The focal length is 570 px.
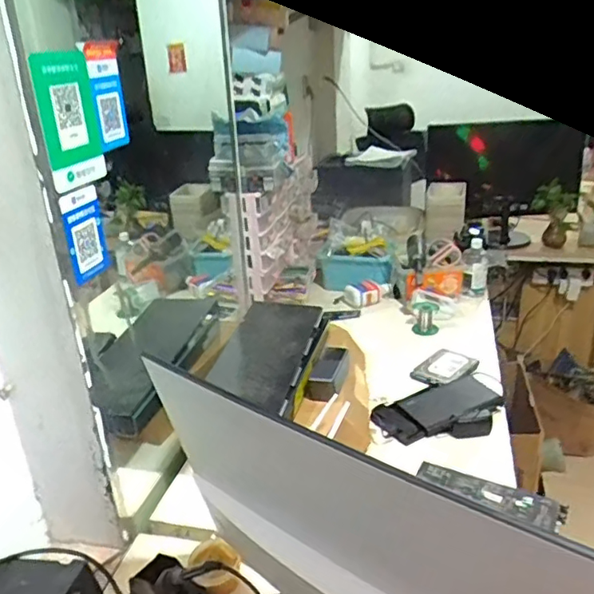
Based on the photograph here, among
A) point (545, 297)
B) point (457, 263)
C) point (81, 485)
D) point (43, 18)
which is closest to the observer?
point (81, 485)

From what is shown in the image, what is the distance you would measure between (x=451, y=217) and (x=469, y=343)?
1.302 ft

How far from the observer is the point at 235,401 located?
1.835 ft

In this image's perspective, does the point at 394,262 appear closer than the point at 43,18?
Yes

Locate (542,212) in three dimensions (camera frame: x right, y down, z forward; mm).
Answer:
(670, -230, 1557)

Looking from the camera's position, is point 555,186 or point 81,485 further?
point 555,186

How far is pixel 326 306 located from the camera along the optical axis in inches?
64.08

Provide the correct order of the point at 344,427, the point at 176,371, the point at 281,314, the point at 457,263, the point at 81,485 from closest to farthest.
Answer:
1. the point at 176,371
2. the point at 81,485
3. the point at 344,427
4. the point at 281,314
5. the point at 457,263

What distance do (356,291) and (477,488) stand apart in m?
0.778

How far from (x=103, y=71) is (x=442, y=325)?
1008 mm

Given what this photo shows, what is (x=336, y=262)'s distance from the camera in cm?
161.7

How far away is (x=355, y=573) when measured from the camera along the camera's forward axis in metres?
0.601

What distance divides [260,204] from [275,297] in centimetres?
25.8

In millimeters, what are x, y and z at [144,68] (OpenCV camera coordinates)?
(-672, -1011, 2522)

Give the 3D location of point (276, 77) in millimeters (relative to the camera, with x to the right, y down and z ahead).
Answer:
(-39, -425, 1103)

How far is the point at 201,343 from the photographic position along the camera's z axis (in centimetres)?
125.3

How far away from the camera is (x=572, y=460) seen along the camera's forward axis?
6.292 feet

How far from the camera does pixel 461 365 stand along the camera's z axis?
4.128 feet

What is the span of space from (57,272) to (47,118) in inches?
6.96

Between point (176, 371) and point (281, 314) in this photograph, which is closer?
point (176, 371)

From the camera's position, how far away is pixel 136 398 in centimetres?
105.8

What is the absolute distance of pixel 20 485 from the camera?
865mm

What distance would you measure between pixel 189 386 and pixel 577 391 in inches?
61.88
